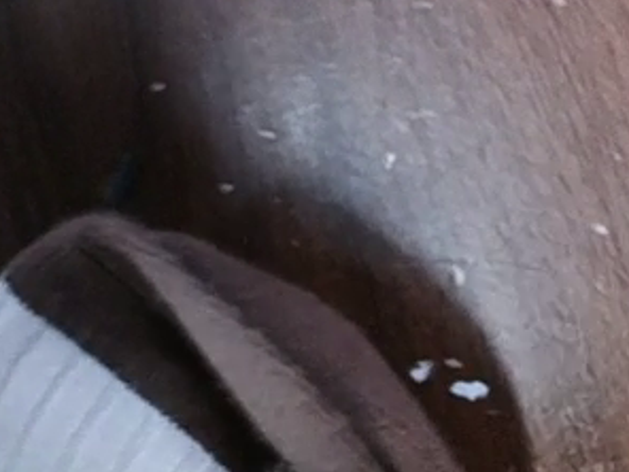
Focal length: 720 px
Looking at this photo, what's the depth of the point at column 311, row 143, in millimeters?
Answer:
The depth is 104mm.
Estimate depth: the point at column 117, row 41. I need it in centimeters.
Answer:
12.0cm or so.
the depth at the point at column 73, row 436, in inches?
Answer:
Its depth is about 3.6in.
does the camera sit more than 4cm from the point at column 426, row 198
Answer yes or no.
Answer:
Yes.
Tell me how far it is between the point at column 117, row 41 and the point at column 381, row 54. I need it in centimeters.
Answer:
That's roughly 4.9cm.
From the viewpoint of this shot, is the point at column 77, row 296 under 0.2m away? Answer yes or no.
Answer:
Yes.
